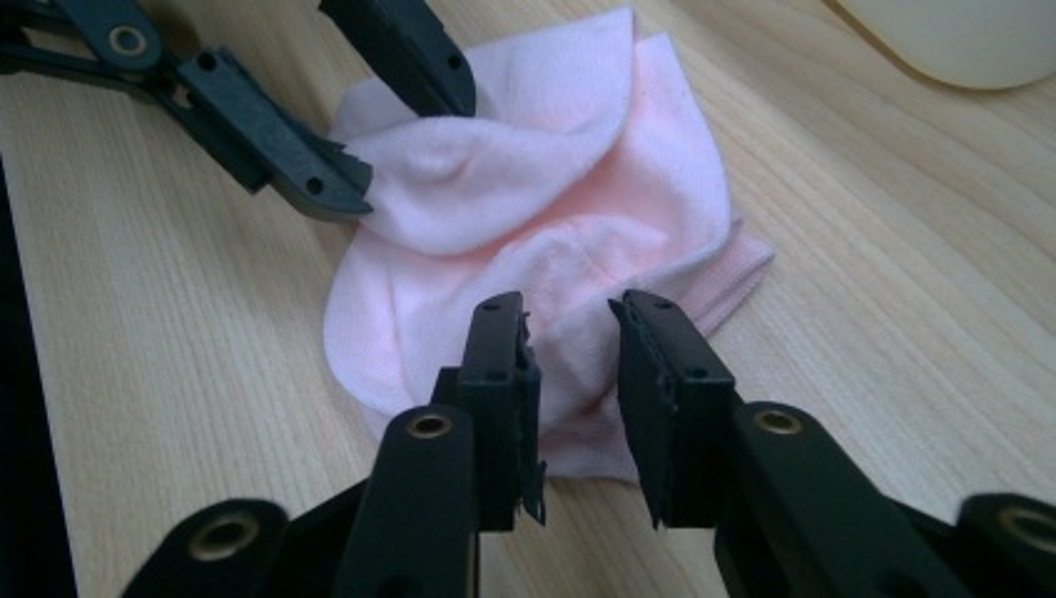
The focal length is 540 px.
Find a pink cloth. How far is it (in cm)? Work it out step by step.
Position in the image: (551, 198)
Endpoints: (323, 334), (730, 209)
Size in pixels = sqrt((730 - 323)^2 + (334 - 209)^2) = 426 px
Actual size: about 9.4 cm
Depth = focal length * actual size / size in pixels = 540 * 9.4 / 426 = 11.9 cm
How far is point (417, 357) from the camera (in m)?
0.105
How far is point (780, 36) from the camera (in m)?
0.167
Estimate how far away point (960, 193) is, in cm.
14.0
